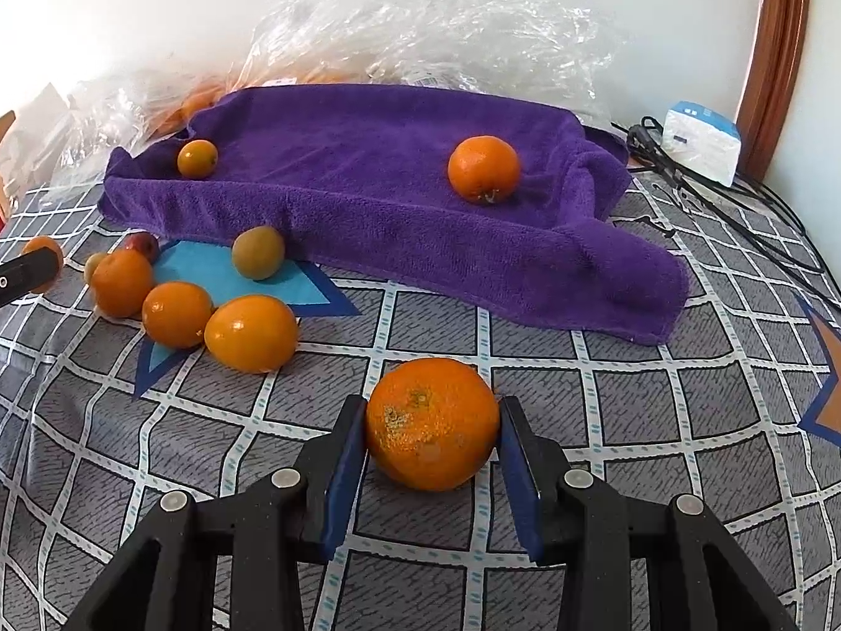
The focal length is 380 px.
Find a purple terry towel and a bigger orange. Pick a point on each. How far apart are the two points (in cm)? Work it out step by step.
Purple terry towel: pixel (343, 167), depth ~ 25.5 cm
Bigger orange: pixel (432, 417), depth ~ 9.9 cm
Gap across the image ~ 14.4 cm
Depth gap = 25.5 - 9.9 = 15.6 cm
Straight-line distance = sqrt(gap across the image**2 + depth gap**2) = sqrt(14.4**2 + 15.6**2) = 21.2 cm
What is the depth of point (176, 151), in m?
0.252
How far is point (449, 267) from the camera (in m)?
0.169
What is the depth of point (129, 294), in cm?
15.4
